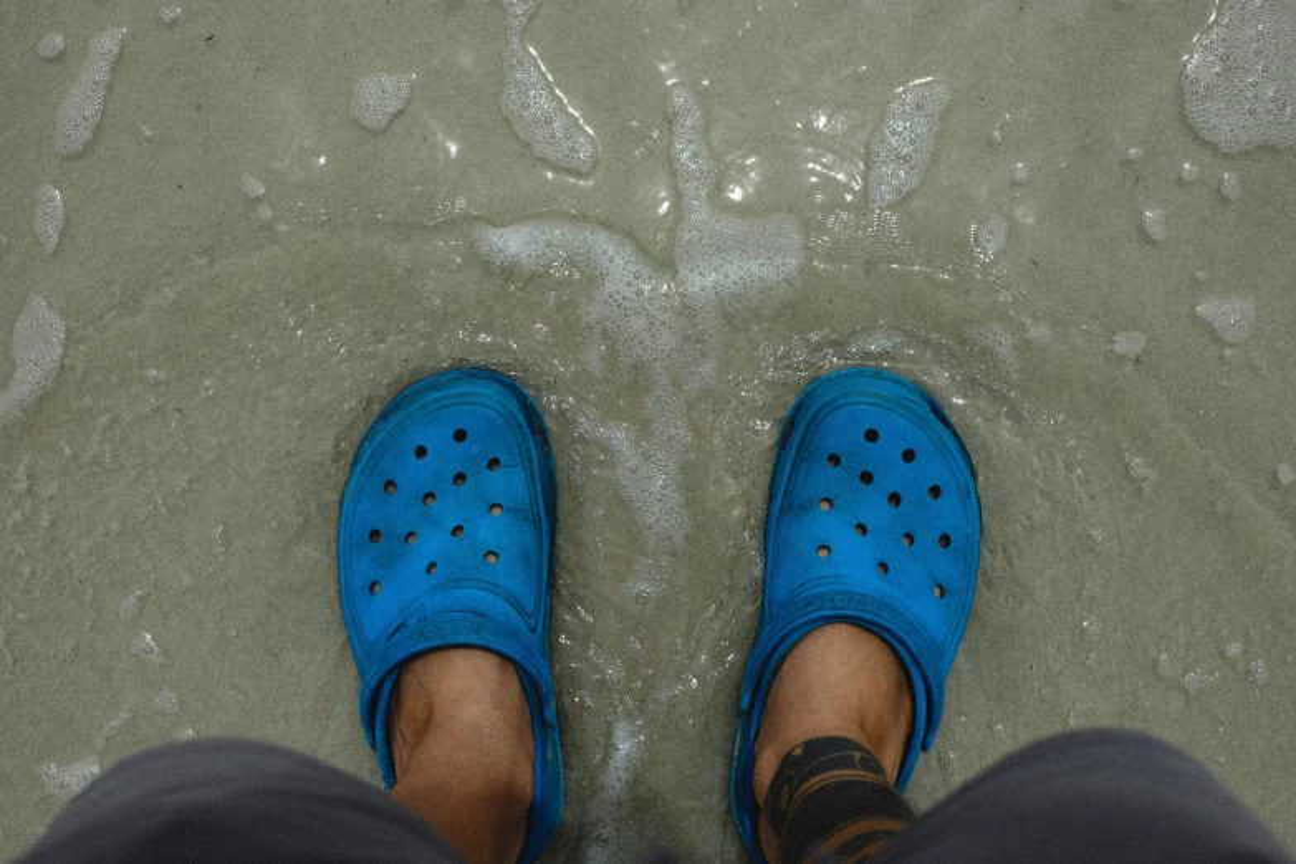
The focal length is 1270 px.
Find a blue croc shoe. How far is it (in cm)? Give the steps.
Position in the image: (863, 545)
Edges: (763, 859), (899, 379)
Apparent size = √((899 − 763)² + (859 − 379)²) = 499 px
Real size ≈ 26.0 cm
Depth = focal length × real size ÷ apparent size = 1270 × 26.0 ÷ 499 = 66.2 cm
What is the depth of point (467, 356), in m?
0.67
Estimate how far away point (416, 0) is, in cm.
65.6
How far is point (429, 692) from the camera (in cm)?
65.8
